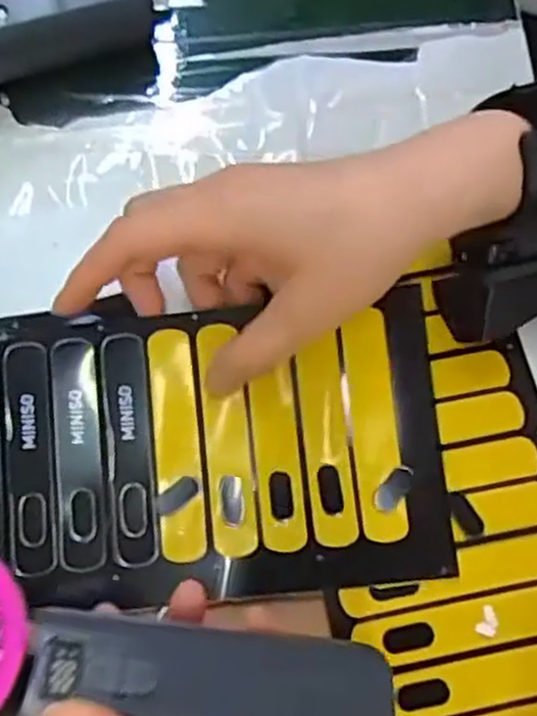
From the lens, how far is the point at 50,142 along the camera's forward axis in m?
0.375

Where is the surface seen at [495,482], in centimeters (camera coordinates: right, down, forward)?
(9.0, 5.0, 31.2)

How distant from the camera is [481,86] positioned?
1.270 feet

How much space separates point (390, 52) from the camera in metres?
0.393

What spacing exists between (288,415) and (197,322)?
5.3 centimetres

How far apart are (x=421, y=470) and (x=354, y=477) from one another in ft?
0.088

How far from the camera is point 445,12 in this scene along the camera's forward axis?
0.402 m

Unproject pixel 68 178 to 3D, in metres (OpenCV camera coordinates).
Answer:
(-0.098, -0.088, 0.381)

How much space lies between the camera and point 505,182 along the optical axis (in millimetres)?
280

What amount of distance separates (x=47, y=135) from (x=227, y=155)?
87 mm

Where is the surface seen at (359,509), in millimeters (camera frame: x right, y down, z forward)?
(35, 59, 303)

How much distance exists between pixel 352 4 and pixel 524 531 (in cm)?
26.8

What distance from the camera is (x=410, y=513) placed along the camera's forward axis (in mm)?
305

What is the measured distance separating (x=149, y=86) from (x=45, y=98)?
0.050 metres

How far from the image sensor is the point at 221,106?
0.379m

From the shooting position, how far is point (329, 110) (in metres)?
0.382

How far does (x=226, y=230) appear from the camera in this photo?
0.272 meters
